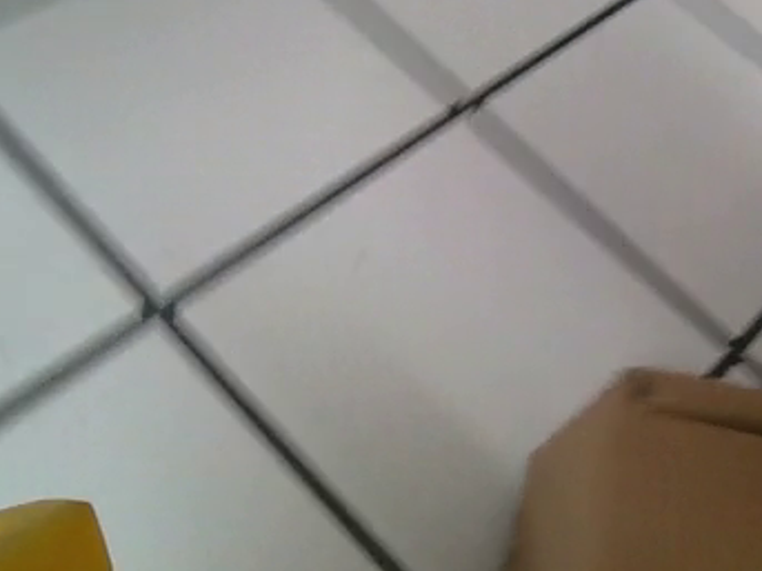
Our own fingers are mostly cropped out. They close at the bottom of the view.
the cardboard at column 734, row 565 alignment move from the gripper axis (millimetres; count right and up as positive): (34, -42)
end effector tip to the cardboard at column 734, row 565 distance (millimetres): 64
